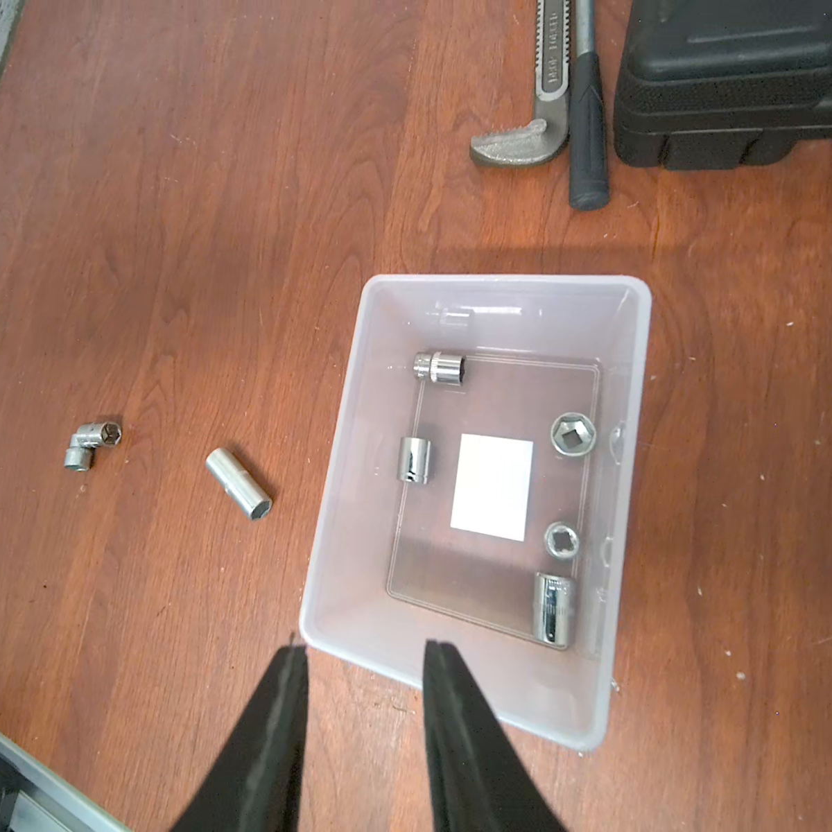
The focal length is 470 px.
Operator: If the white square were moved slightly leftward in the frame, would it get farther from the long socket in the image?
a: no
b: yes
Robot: a
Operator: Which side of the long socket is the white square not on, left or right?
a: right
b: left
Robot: b
